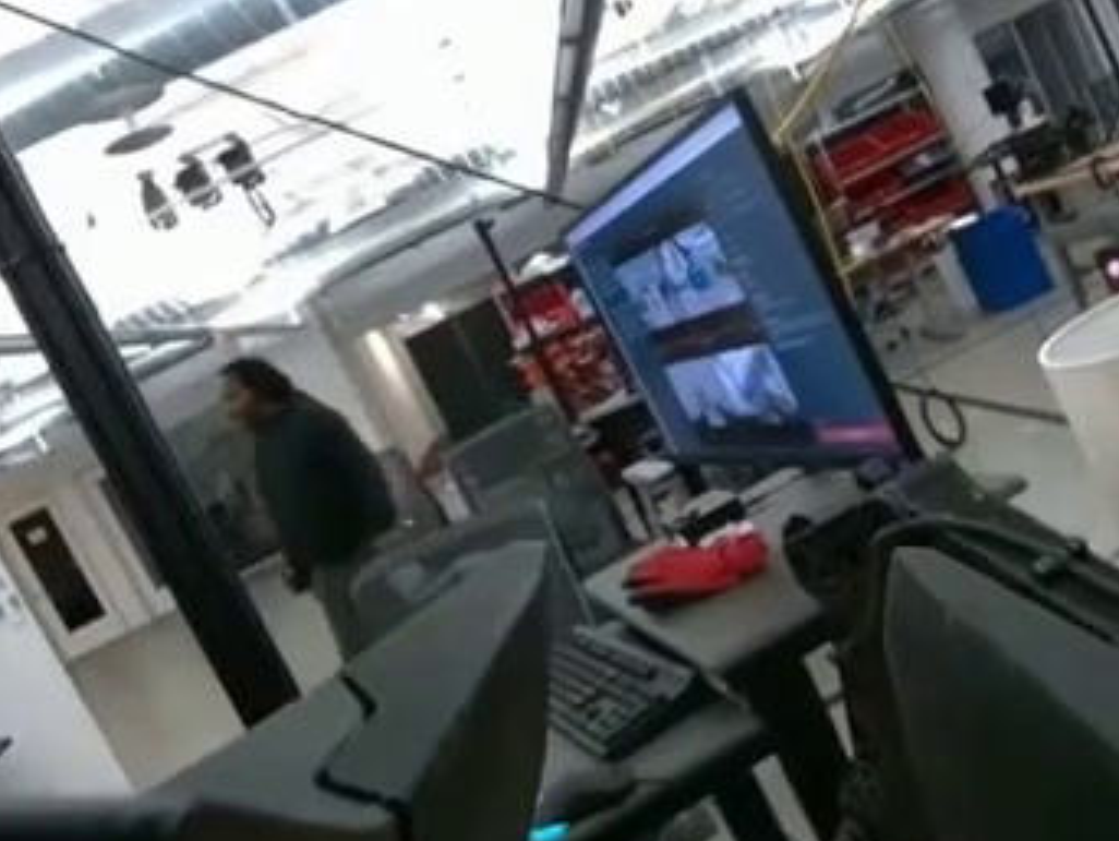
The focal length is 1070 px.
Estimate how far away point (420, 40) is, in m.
4.988
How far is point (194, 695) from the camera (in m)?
5.339
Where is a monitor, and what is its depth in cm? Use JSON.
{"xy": [705, 266], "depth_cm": 127.4}
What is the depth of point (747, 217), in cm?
112.5
